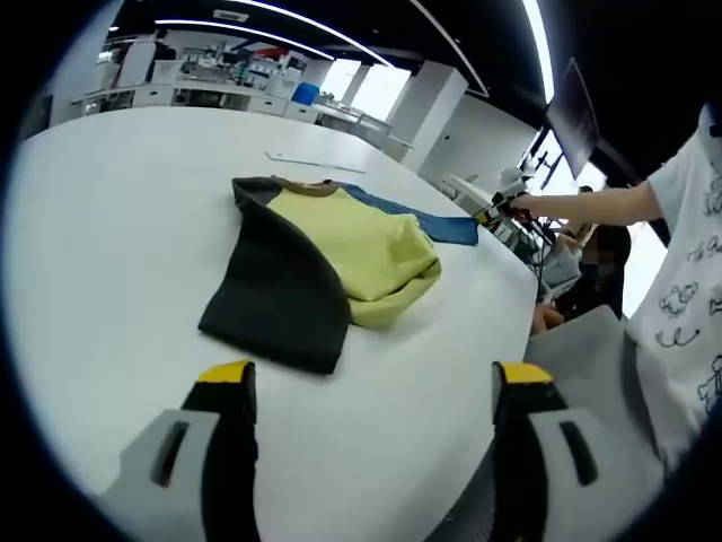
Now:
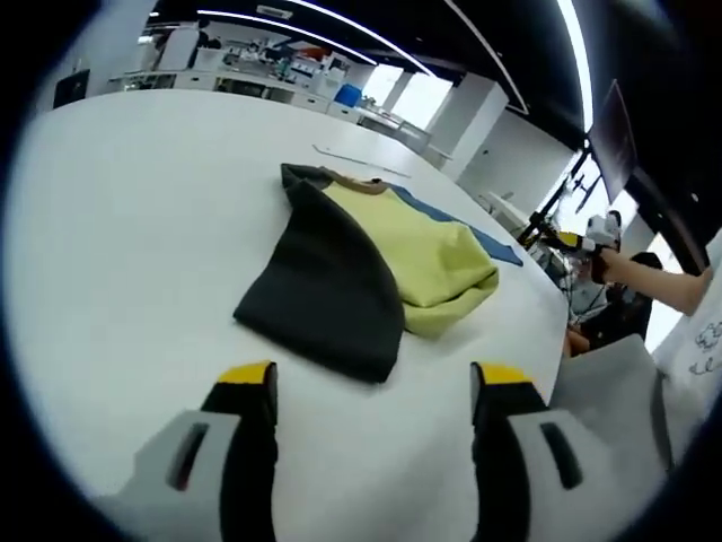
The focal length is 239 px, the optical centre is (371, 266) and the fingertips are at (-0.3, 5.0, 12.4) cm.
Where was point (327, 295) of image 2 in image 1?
[278, 300]
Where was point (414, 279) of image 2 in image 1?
[360, 275]
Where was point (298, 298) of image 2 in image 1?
[252, 306]
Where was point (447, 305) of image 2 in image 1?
[391, 297]
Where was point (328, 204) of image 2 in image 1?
[273, 218]
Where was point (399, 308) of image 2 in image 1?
[345, 305]
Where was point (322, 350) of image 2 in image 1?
[279, 351]
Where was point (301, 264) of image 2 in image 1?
[252, 276]
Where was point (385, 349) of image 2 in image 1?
[331, 344]
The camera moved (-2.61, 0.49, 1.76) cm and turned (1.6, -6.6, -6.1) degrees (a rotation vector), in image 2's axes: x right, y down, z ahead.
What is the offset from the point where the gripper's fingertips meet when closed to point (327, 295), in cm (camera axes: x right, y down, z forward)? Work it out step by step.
In image 1: (278, 300)
Lens distortion: too large to triangulate
Depth by eye ~ 17.7 cm
Right of the camera = (x - centre x) * depth / focal length = (327 - 371) * 17.7 / 239 = -3.3 cm
Down from the camera = (y - centre y) * depth / focal length = (295 - 266) * 17.7 / 239 = 2.1 cm
From the fingertips = (right, down, depth) - fingertips = (-3.3, 2.1, 17.7) - (-0.3, 5.0, 12.4) = (-3.0, -2.9, 5.3) cm
Would closing now pinch that exact spot? no
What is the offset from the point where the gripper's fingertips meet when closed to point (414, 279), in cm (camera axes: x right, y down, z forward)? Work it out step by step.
In image 1: (360, 275)
Lens distortion: small
With the camera's turn undone = (360, 275) rotated by (-1.6, 6.6, 6.1) degrees = (386, 282)
Disparity in x = 386 - 414 = -28 px
Pixels from centre = 386 - 371 = 15 px
Depth = (focal length * move right - pixels from centre * move ahead) / disparity = (239 * (-2.61) - 15 * 1.76) / (-28) = (-623.79 - 26.4) / (-28) = -650.19 / (-28) = 23.2 cm
Right of the camera = (x - centre x) * depth / focal length = (414 - 371) * 23.2 / 239 = 4.2 cm
Down from the camera = (y - centre y) * depth / focal length = (279 - 266) * 23.2 / 239 = 1.3 cm
From the fingertips = (right, down, depth) - fingertips = (4.2, 1.3, 23.2) - (-0.3, 5.0, 12.4) = (4.5, -3.7, 10.8) cm
Would closing now pinch that exact spot? no
